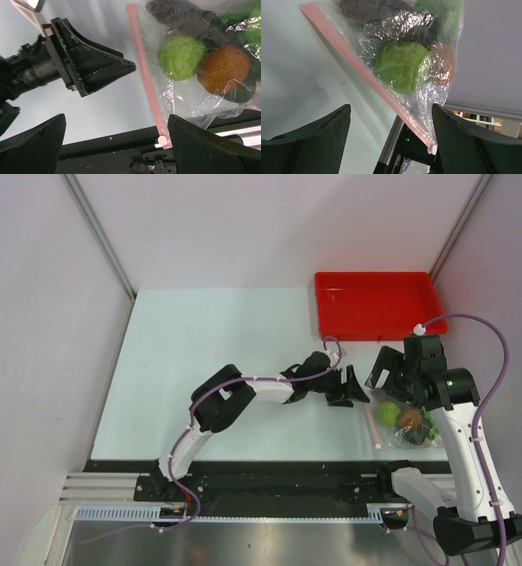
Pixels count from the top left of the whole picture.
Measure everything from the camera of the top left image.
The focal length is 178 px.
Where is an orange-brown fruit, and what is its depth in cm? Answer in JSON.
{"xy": [223, 69], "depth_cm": 23.2}
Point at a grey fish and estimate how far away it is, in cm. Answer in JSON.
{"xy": [188, 15], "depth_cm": 26.3}
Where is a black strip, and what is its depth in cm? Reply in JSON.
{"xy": [106, 146], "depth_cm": 43.3}
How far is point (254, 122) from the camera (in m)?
0.335
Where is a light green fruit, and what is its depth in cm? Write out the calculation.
Pixel: (180, 57)
Edge pixels: (167, 77), (191, 36)
Size in pixels = sqrt((191 - 167)^2 + (77 - 36)^2) = 48 px
True size ≈ 6.9 cm
Distance = focal length * true size / size in pixels = 178 * 6.9 / 48 = 25.6 cm
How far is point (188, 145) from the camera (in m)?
0.106
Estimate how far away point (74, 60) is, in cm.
22.6
